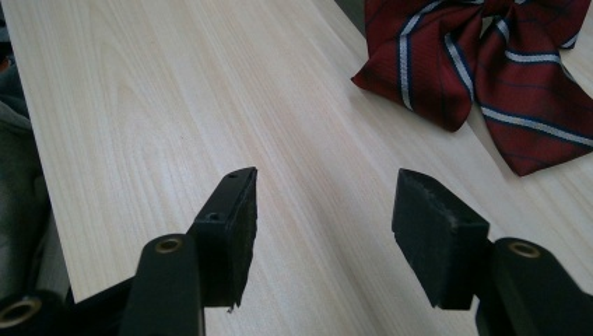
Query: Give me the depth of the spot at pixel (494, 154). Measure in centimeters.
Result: Approximately 16.7 centimetres
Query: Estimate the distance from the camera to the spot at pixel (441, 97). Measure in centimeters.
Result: Approximately 16.0 centimetres
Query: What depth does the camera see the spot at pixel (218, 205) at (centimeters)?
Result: Approximately 7.9 centimetres
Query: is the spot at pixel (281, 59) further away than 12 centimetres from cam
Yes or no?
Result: Yes
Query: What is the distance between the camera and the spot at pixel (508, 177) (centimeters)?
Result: Approximately 16.3 centimetres
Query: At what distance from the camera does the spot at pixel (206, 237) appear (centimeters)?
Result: Approximately 7.1 centimetres
